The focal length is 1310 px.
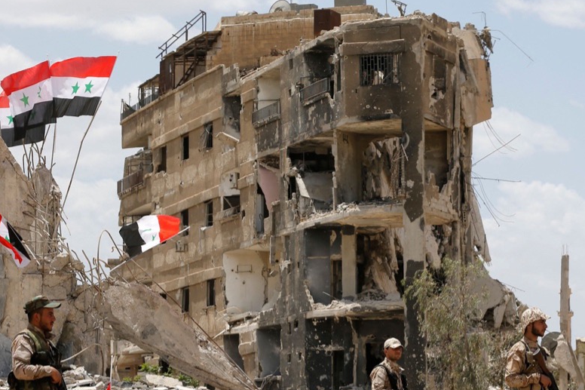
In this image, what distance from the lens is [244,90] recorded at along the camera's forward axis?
148ft

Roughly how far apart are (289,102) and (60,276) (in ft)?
77.2

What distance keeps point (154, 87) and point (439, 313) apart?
75.5 feet

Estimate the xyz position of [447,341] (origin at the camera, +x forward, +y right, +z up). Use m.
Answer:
(34.95, 4.13, -3.90)

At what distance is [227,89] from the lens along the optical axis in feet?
152

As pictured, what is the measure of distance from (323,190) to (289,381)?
5999 mm

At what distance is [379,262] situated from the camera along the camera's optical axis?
1587 inches

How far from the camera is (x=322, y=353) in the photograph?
3940 cm

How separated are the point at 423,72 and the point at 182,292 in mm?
15814

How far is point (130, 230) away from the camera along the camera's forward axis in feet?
62.4

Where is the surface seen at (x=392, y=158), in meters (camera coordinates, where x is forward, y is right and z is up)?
(39.47, 3.00, 1.09)

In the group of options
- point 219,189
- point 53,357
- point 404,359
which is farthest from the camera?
point 219,189

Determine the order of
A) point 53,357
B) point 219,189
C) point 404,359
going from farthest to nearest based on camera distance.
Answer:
1. point 219,189
2. point 404,359
3. point 53,357

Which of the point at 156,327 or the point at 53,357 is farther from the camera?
the point at 156,327

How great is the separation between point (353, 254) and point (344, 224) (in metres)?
1.27

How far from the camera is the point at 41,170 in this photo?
18.8 meters

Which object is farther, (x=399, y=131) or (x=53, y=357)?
(x=399, y=131)

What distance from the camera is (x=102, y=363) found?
18.7m

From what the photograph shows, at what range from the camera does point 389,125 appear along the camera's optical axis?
38.7 m

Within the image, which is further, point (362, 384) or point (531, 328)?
point (362, 384)

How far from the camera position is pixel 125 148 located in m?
55.8

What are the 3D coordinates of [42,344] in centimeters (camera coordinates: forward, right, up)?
(1031, -198, -118)

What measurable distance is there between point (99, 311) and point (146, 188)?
33.9 metres
